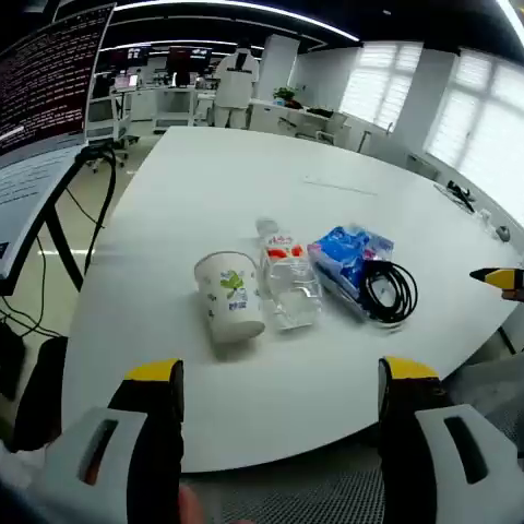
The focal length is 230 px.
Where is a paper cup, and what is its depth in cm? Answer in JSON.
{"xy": [230, 295], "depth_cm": 21.3}
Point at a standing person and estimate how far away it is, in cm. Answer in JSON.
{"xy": [237, 74], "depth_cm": 198.1}
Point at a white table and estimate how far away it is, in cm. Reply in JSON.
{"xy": [251, 175], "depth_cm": 58.3}
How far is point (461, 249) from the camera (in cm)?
62.9
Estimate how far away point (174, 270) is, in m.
0.289
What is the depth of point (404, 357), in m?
0.267
